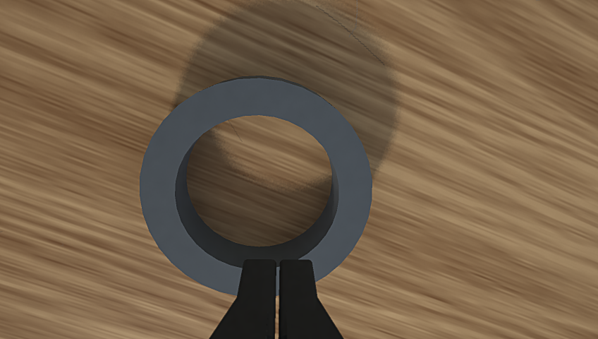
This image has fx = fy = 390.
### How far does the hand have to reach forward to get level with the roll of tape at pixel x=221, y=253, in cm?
8.2 cm

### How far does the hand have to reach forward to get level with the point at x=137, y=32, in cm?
9.5 cm

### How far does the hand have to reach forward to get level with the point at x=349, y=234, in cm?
7.5 cm

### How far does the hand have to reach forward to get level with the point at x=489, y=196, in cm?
10.0 cm

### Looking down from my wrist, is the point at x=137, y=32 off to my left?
yes

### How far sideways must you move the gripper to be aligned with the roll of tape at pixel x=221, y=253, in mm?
left by 29 mm

